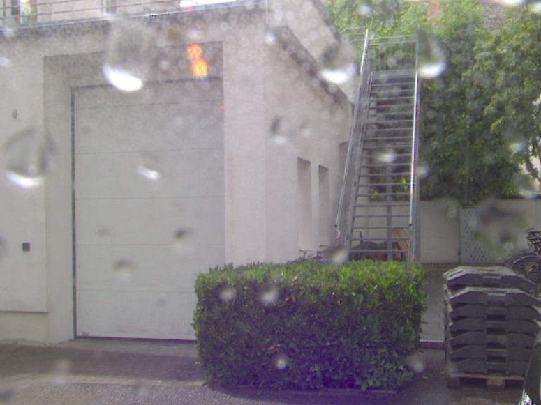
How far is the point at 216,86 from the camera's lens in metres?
9.05

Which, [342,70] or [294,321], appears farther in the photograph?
[342,70]

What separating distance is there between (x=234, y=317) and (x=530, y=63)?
8.99m

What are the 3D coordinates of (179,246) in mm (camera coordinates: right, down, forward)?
(-1214, 566, 9118)

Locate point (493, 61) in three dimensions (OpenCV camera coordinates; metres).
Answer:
(4.32, -2.63, 13.45)

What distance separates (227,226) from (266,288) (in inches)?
92.4

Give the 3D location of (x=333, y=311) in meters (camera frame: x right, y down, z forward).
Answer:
(0.54, 0.89, 5.86)

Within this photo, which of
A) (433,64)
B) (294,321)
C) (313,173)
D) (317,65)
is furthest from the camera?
(433,64)

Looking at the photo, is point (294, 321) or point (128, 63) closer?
point (294, 321)

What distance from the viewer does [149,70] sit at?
9.15 metres

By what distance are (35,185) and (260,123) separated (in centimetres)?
311

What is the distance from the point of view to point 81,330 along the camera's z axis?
372 inches

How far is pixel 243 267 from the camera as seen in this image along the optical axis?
7.21m

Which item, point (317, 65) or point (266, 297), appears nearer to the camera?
point (266, 297)

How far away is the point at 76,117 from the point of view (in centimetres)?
947

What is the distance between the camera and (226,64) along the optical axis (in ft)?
27.1

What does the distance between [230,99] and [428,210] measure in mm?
11648

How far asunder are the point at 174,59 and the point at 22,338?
407cm

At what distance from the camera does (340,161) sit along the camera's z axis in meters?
13.8

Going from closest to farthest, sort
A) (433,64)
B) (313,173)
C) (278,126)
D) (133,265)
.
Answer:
(278,126)
(133,265)
(313,173)
(433,64)

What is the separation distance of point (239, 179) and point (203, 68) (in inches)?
67.7

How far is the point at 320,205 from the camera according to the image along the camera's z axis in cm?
1155

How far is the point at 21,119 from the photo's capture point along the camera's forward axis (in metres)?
8.95
